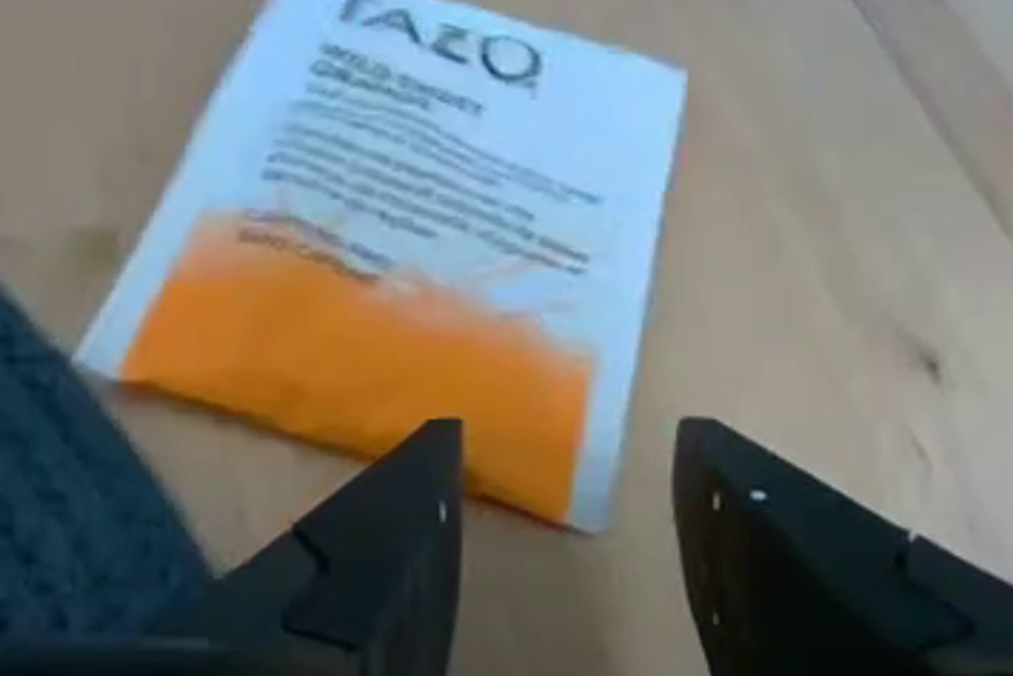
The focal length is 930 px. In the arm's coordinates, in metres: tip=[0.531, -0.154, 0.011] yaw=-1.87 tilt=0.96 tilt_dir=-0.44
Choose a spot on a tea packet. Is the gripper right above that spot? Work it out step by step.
Tea packet: pixel (398, 235)
Where the gripper would land: (553, 498)
Offset right in the image ≈ -0.023 m
Offset up in the image ≈ 0.037 m
Image right, in the arm's axes = (cos(yaw), sin(yaw)) = (cos(-1.87), sin(-1.87)) = (-0.295, -0.956)
Image up, in the arm's axes = (-sin(yaw), cos(yaw)) = (0.956, -0.295)
Move = offset right × image right + offset up × image up = -0.023 × (-0.295, -0.956) + 0.037 × (0.956, -0.295) = (0.042, 0.011) m
Target = tip + move = (0.531, -0.154) + (0.042, 0.011) = (0.573, -0.143) m
Length of the move = √(0.042² + 0.011²) = 0.043 m
Lined up (within 0.02 m)? 0.043 ≥ 0.02, so no
